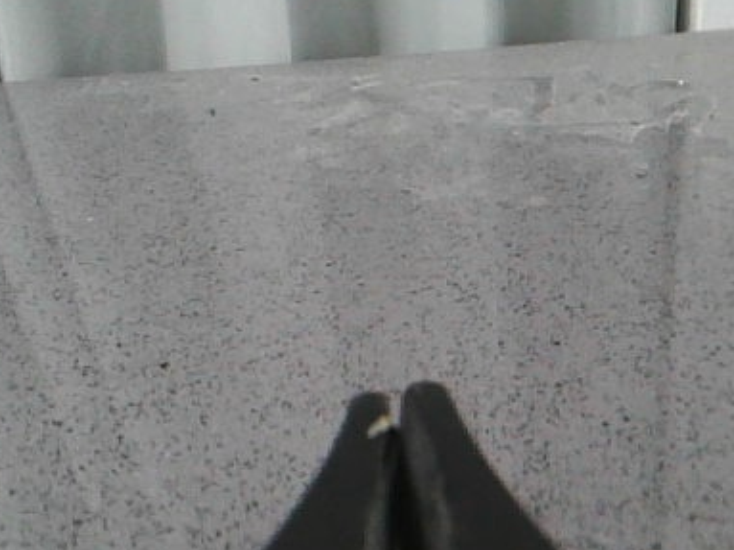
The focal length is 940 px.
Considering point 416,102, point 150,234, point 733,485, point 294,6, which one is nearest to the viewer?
point 733,485

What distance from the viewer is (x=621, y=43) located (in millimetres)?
701

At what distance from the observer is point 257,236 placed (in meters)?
0.458

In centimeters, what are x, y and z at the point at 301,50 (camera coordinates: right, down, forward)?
(-5.1, -17.7, 73.4)

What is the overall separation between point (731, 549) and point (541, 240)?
0.192 m

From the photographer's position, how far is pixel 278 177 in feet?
1.715

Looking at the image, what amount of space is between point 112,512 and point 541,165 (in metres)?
0.301

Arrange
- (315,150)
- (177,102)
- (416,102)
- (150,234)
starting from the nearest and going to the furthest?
(150,234)
(315,150)
(416,102)
(177,102)

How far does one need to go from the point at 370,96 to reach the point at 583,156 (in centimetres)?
18.0

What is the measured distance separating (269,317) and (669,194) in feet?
0.692

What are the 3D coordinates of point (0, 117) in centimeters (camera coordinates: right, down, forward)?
(-25.2, -10.9, 65.4)

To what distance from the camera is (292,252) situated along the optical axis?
0.441 metres

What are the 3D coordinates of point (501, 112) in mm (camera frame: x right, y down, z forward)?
(85, -103, 589)

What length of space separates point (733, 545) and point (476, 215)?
0.225m

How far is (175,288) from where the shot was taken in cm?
41.8

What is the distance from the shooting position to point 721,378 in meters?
0.328

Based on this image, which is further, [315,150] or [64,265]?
[315,150]

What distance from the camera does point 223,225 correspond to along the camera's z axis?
47.3 cm

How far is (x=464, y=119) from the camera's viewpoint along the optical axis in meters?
0.580

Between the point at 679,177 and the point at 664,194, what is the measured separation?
0.079ft

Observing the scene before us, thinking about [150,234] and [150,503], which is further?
[150,234]

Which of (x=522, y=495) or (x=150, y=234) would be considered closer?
(x=522, y=495)

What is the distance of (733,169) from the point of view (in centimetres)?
48.2
